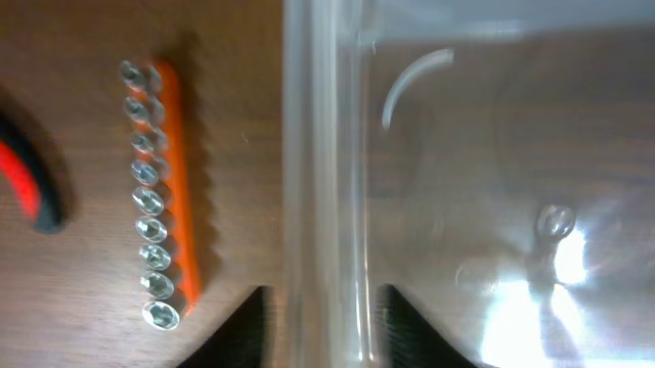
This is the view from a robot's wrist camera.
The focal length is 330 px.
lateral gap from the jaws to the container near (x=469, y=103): right by 6.0 centimetres
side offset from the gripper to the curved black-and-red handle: left by 14.3 centimetres
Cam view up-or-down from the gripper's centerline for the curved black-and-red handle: up
